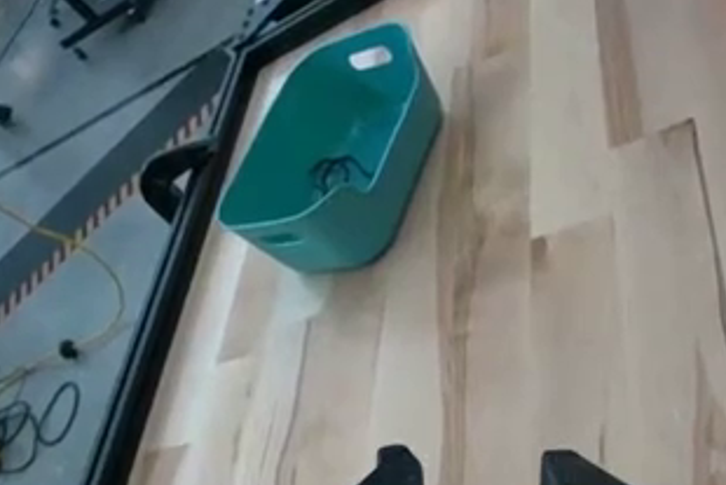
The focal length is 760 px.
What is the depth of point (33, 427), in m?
2.397
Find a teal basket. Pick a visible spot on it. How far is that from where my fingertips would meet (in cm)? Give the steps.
Where the fingertips would meet: at (484, 481), depth: about 11.0 cm
Teal basket: at (347, 132), depth: about 52.8 cm
Forward = object depth - fingertip depth = 52.8 - 11.0 = 41.8 cm
Right of the fingertips: about -5.6 cm
Down from the fingertips: about -17.0 cm
Total distance = sqrt(forward^2 + right^2 + down^2) = sqrt(41.8^2 + (-5.6)^2 + (-17.0)^2) = 45.5 cm
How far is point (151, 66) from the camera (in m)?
3.661
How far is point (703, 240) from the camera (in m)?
0.327
